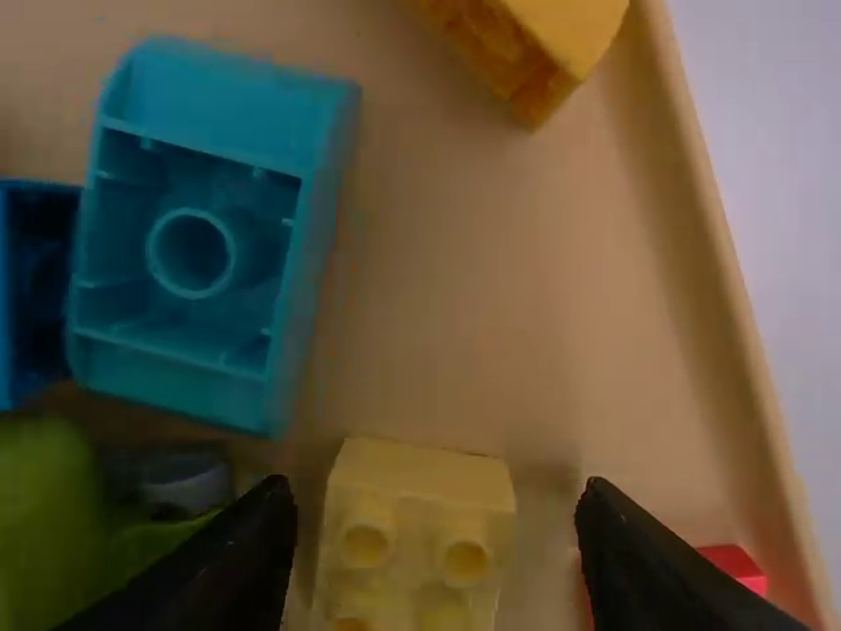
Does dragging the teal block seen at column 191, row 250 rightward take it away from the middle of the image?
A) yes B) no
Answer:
B
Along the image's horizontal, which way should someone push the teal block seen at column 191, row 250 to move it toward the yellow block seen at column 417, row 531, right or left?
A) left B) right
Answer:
B
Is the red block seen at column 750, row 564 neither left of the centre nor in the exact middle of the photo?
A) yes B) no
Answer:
A
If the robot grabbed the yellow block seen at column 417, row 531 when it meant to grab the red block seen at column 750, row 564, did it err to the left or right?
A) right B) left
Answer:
B
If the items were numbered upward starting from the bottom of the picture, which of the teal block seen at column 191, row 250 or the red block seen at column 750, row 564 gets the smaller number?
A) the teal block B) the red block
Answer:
B
